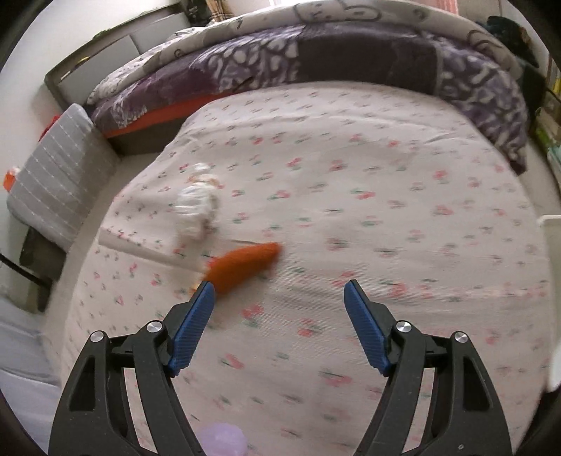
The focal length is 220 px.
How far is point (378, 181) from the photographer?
0.183 m

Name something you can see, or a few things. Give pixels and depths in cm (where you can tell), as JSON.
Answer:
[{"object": "flowered sheet", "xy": [350, 196], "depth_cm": 18.3}, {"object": "orange scrap", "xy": [245, 266], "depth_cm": 16.0}, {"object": "grey cushion", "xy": [56, 182]}, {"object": "crumpled white tissue", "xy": [195, 210], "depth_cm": 18.3}]

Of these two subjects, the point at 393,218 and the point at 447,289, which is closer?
the point at 447,289

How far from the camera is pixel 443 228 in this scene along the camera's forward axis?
0.478 ft

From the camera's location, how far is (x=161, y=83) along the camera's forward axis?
0.464 meters

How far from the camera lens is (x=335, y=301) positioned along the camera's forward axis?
144 millimetres

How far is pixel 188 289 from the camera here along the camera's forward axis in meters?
0.177

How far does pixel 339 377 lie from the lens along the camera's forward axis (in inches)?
4.59

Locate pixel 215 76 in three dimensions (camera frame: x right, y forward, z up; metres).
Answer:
(-0.155, 0.408, 0.369)

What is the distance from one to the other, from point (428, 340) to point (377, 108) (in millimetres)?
274

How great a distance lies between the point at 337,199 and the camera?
0.605ft

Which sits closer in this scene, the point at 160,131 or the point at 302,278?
the point at 302,278

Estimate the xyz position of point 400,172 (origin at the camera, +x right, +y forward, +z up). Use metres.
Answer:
(0.116, 0.182, 0.056)

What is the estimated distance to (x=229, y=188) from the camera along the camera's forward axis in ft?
0.735

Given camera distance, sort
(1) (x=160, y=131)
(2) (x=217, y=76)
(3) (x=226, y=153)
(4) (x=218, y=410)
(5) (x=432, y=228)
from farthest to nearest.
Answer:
(1) (x=160, y=131), (2) (x=217, y=76), (3) (x=226, y=153), (5) (x=432, y=228), (4) (x=218, y=410)

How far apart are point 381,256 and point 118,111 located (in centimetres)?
102.9

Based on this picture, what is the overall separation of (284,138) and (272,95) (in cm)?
13.2

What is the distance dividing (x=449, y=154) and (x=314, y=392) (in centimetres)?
26.2
